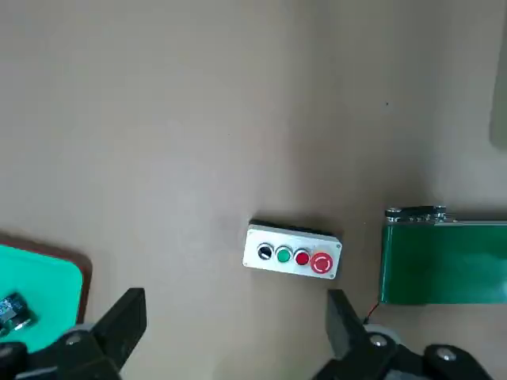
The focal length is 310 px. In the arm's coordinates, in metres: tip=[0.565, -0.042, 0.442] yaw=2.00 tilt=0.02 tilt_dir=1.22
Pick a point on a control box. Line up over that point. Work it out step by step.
Control box: at (292, 255)
Where the gripper would land: (250, 187)
Gap right in the image ≈ 0.075 m
Gap up in the image ≈ -0.112 m
Image right, in the arm's axes = (cos(yaw), sin(yaw)) = (cos(2.00), sin(2.00)) = (-0.416, 0.909)
Image up, in the arm's axes = (-sin(yaw), cos(yaw)) = (-0.909, -0.416)
Move = gap right × image right + gap up × image up = 0.075 × (-0.416, 0.909) + (-0.112) × (-0.909, -0.416) = (0.071, 0.115) m
Goal = tip + move = (0.565, -0.042) + (0.071, 0.115) = (0.636, 0.073) m
Distance to move = √(0.071² + 0.115²) = 0.135 m
Lined up before moving (within 0.02 m)? 0.135 ≥ 0.02, so no
